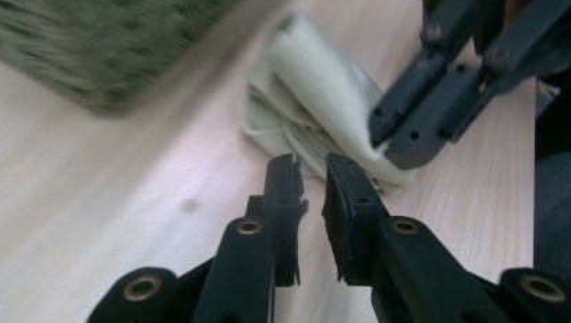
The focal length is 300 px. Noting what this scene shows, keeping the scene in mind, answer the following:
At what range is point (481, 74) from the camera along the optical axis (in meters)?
0.100

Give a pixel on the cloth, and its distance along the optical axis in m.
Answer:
(314,98), 0.102 m

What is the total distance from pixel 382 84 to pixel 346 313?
12.8 centimetres

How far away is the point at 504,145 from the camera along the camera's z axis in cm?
18.1

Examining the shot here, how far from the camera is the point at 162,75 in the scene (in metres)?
0.147

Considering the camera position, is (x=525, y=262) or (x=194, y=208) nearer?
(x=194, y=208)

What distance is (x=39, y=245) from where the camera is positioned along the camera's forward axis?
4.04 inches

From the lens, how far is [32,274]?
0.322 ft

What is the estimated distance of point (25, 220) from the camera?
10.5cm

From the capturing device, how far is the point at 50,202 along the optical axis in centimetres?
11.0

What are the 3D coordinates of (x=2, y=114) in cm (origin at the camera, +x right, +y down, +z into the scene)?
(-11.6, -1.9, 12.1)

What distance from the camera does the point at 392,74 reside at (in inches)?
7.41

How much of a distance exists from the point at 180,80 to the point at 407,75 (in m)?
0.104

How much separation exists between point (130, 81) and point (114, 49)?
1.8cm

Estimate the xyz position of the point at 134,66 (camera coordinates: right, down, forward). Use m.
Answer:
(-0.064, -0.040, 0.126)

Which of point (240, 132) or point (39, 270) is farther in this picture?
point (240, 132)

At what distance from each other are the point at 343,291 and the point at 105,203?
3.87 inches

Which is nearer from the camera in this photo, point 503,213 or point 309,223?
point 309,223
